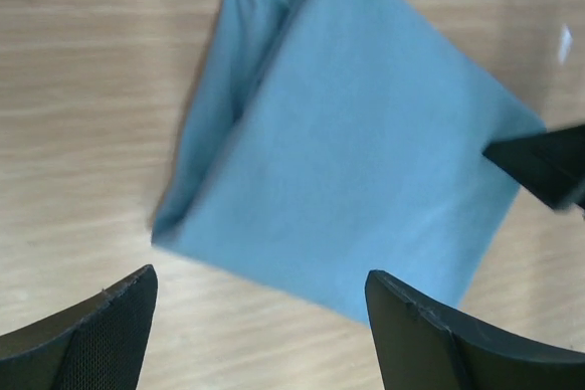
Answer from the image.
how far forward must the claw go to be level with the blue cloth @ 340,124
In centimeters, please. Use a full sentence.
Moving straight along its axis, the tool tip reaches the level of the blue cloth @ 340,124 after 15.1 centimeters.

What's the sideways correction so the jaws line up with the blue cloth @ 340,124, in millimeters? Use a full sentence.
Centering the tool tip on the blue cloth @ 340,124 calls for a sideways translation of 52 millimeters to the right.

